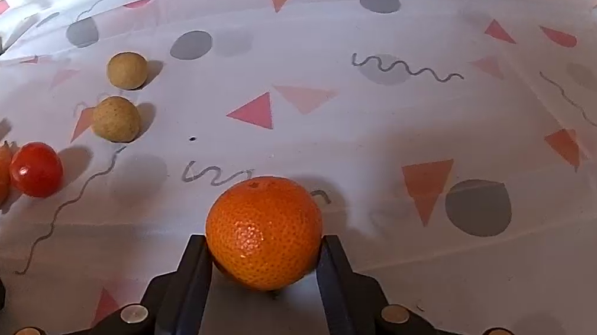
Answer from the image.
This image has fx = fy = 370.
Would a robot that believes the tomato at pixel (35, 163) is further left than the orange at pixel (265, 224) in this view be mistaken?
A: no B: yes
A

A sideways reach starts at the tomato at pixel (35, 163) and ends at the orange at pixel (265, 224). Which image direction is that, left or right?
A: right B: left
A

If someone said the tomato at pixel (35, 163) is nearer the camera than the orange at pixel (265, 224), would they be wrong or right?
A: right B: wrong
B

